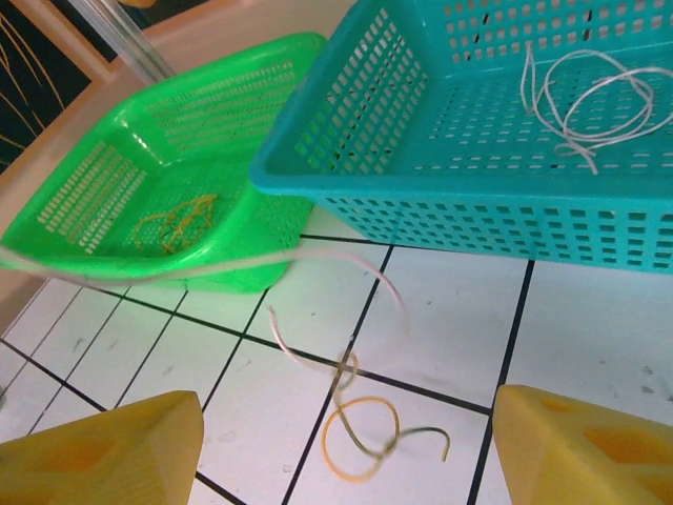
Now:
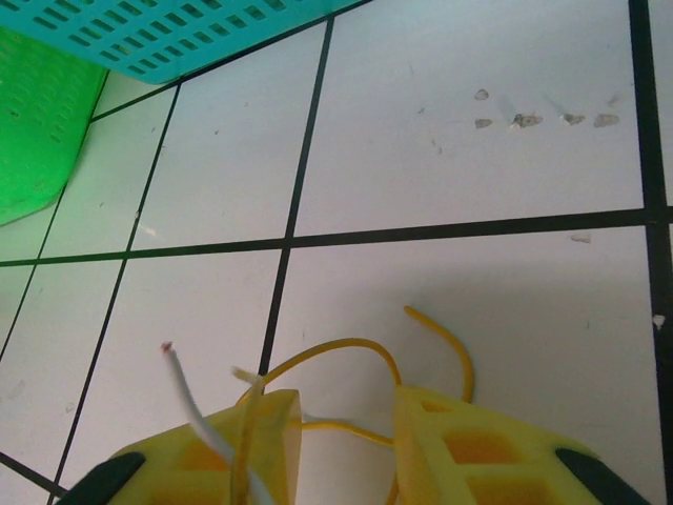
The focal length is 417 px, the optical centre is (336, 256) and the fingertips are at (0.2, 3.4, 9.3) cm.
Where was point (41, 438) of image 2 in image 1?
[258, 484]
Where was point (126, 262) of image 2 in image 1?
[342, 372]
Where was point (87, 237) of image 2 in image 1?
[298, 335]
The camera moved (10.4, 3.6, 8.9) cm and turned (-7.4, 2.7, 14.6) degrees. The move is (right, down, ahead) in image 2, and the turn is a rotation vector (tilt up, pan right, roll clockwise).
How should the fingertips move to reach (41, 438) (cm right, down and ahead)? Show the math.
Match in image 1: (258, 484)
Lens distortion: small
Without the rotation = (258, 484) rotated by (7.4, -2.7, -14.6) degrees = (293, 434)
Parallax in x = 293 − 41 = 252 px
Pixels from centre = 293 − 336 = -43 px
Depth = (focal length × move right − pixels from centre × move ahead) / parallax = (417 × 10.4 − (-43) × 8.9) / 252 = (4336.8 − (-382.7)) / 252 = 4719.5 / 252 = 18.7 cm
Right of the camera ≈ -13.4 cm
Down from the camera ≈ 8.2 cm
Offset = (right, down, depth) − fingertips = (-13.4, 8.2, 18.7) − (0.2, 3.4, 9.3) = (-13.6, 4.8, 9.4) cm
Between the fingers? no
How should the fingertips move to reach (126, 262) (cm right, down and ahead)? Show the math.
Match in image 1: (342, 372)
Lens distortion: small
Without the rotation = (342, 372) rotated by (7.4, -2.7, -14.6) degrees = (344, 314)
Parallax in x = 344 − 126 = 218 px
Pixels from centre = 344 − 336 = 8 px
Depth = (focal length × move right − pixels from centre × move ahead) / parallax = (417 × 10.4 − 8 × 8.9) / 218 = (4336.8 − 71.2) / 218 = 4265.6 / 218 = 19.6 cm
Right of the camera = (x − centre x) × depth / focal length = (126 − 336) × 19.6 / 417 = -9.9 cm
Down from the camera = (y − centre y) × depth / focal length = (262 − 256) × 19.6 / 417 = 0.3 cm
Offset = (right, down, depth) − fingertips = (-9.9, 0.3, 19.6) − (0.2, 3.4, 9.3) = (-10.1, -3.1, 10.3) cm
Between the fingers? no
